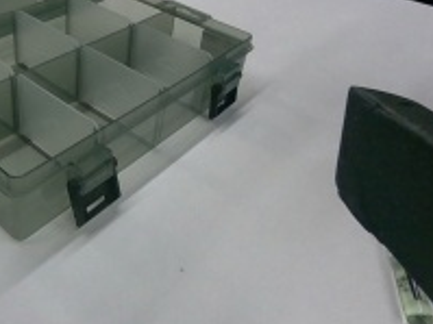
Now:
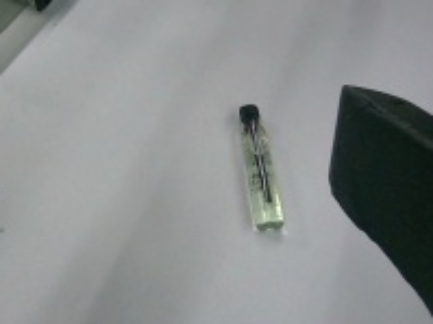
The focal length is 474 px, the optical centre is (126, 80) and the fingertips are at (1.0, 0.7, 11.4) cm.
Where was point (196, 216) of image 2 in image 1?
[349, 298]
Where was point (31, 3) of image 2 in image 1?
[205, 111]
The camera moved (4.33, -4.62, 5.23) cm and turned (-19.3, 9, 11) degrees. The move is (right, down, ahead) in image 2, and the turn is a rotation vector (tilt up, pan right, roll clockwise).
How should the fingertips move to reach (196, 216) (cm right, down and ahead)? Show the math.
Same point in image 1: (349, 298)
Lens distortion: small
Without the rotation = (349, 298) rotated by (19.3, -9, -11) degrees = (269, 86)
Parallax in y = 86 - 216 = -130 px
Pixels from centre = 86 - 80 = 6 px
Depth = (focal length * move down - pixels from centre * move ahead) / parallax = (474 * (-4.62) - 6 * 5.23) / (-130) = (-2189.88 - 31.38) / (-130) = -2221.26 / (-130) = 17.1 cm
Right of the camera = (x - centre x) * depth / focal length = (196 - 126) * 17.1 / 474 = 2.5 cm
Down from the camera = (y - centre y) * depth / focal length = (216 - 80) * 17.1 / 474 = 4.9 cm
Offset = (right, down, depth) - fingertips = (2.5, 4.9, 17.1) - (1.0, 0.7, 11.4) = (1.5, 4.2, 5.7) cm
Would closing now pinch that exact spot? no
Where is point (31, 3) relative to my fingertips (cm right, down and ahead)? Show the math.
Same point in image 1: (205, 111)
Lens distortion: small
Without the rotation = (205, 111) rotated by (19.3, -9, -11) degrees = (120, -60)
Parallax in x = 120 - 31 = 89 px
Pixels from centre = 120 - 126 = -6 px
Depth = (focal length * move right - pixels from centre * move ahead) / parallax = (474 * 4.33 - (-6) * 5.23) / 89 = (2052.42 - (-31.38)) / 89 = 2083.8 / 89 = 23.4 cm
Right of the camera = (x - centre x) * depth / focal length = (31 - 126) * 23.4 / 474 = -4.7 cm
Down from the camera = (y - centre y) * depth / focal length = (3 - 80) * 23.4 / 474 = -3.8 cm
Offset = (right, down, depth) - fingertips = (-4.7, -3.8, 23.4) - (1.0, 0.7, 11.4) = (-5.7, -4.5, 12.0) cm
Would closing now pinch that exact spot? no
